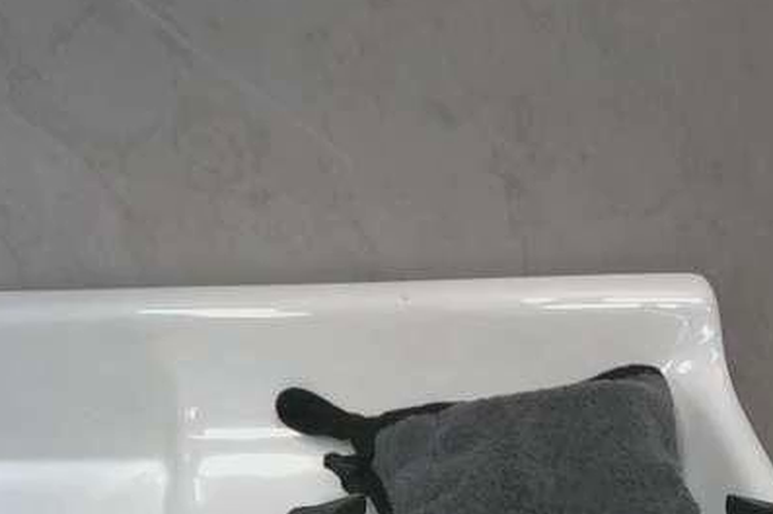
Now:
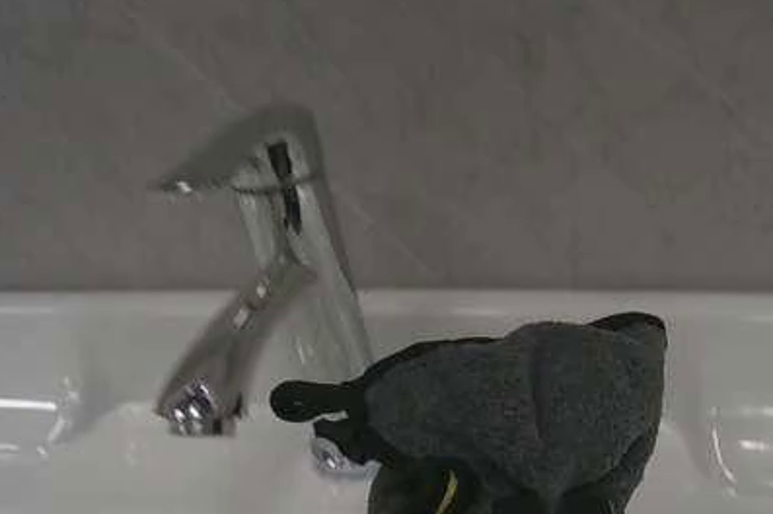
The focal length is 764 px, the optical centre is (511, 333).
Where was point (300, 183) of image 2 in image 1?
out of view
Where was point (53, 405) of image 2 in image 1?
out of view
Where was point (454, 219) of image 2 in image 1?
out of view
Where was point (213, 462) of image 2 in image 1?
out of view
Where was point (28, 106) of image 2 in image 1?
out of view
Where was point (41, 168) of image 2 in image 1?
out of view
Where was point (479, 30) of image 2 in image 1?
out of view
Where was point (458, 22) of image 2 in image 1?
out of view
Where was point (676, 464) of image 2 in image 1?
out of view
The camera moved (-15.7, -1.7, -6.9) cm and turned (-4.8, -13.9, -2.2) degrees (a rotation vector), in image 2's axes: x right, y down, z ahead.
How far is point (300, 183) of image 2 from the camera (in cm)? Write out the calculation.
In image 1: out of view, so can't triangulate
Depth ~ 30.5 cm
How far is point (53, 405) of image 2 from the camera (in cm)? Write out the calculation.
In image 1: out of view, so can't triangulate
Depth ~ 45.7 cm
